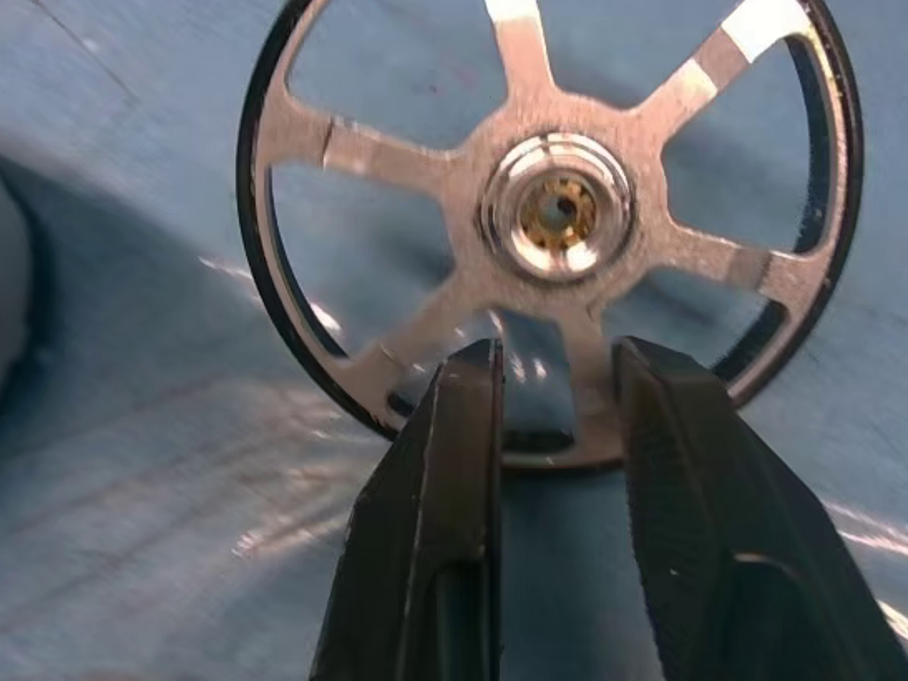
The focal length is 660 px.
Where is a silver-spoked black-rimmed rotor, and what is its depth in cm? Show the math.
Location: (550, 198)
Endpoints: (238, 176), (860, 176)
Size in the image = 860 - 238 = 622 px
Actual size ≈ 9.1 cm
Depth = focal length * actual size / size in the image = 660 * 9.1 / 622 = 9.7 cm
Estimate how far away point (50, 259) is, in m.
0.136
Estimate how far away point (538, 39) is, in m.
0.089
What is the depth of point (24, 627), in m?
0.113
